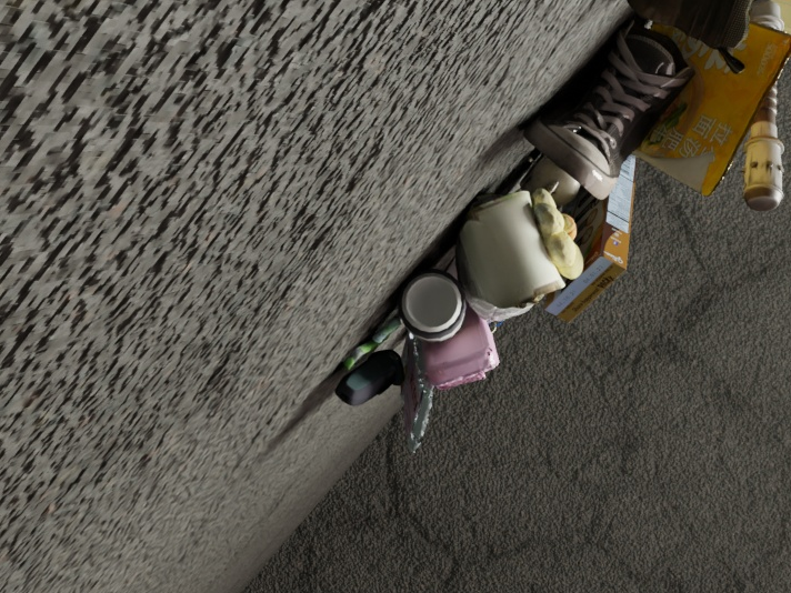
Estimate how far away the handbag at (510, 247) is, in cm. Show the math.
Edge pixels: (481, 203), (524, 313)
True size across the view ~ 11.8 cm
Size in pixels = sqrt((524 - 481)**2 + (313 - 203)**2) = 118 px
Focal length ~ 1020 px
Distance from the camera = focal length * true size / size in pixels = 1020 * 11.8 / 118 = 102.0 cm
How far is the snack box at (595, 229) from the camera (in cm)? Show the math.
Edge pixels: (634, 157), (570, 321)
True size across the view ~ 18.8 cm
Size in pixels = sqrt((634 - 570)**2 + (321 - 157)**2) = 176 px
Distance from the camera = focal length * true size / size in pixels = 1020 * 18.8 / 176 = 109.0 cm
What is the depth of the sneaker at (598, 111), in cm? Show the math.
Edge pixels: (670, 39), (561, 169)
True size across the view ~ 14.9 cm
Size in pixels = sqrt((670 - 561)**2 + (169 - 39)**2) = 170 px
Distance from the camera = focal length * true size / size in pixels = 1020 * 14.9 / 170 = 89.4 cm
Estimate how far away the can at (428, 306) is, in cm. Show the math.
Edge pixels: (432, 270), (432, 341)
True size across the view ~ 7.0 cm
Size in pixels = 341 - 270 = 71 px
Distance from the camera = focal length * true size / size in pixels = 1020 * 7.0 / 71 = 100.6 cm
